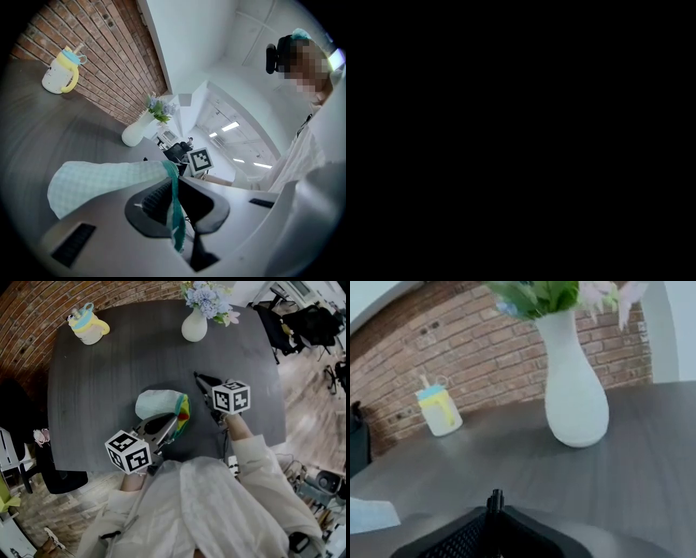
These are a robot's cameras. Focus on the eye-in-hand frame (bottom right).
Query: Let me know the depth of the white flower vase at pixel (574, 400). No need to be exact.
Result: 0.24 metres
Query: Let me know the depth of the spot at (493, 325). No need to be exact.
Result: 0.71 metres
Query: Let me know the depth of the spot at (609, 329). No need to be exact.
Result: 0.75 metres
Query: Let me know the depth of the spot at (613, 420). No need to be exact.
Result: 0.31 metres
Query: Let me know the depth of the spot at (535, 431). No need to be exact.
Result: 0.36 metres
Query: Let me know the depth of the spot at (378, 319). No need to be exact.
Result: 0.60 metres
